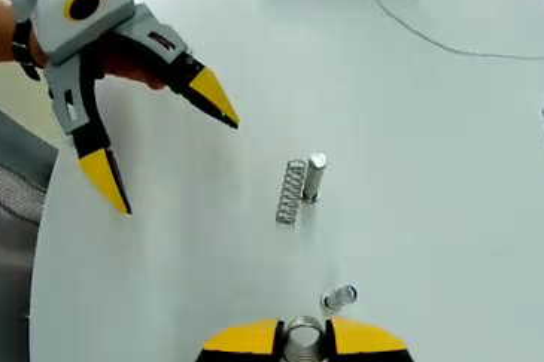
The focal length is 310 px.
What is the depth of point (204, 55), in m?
0.32
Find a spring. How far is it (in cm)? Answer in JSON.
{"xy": [291, 191], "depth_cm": 25.2}
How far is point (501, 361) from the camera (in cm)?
19.4
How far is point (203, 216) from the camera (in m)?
0.24
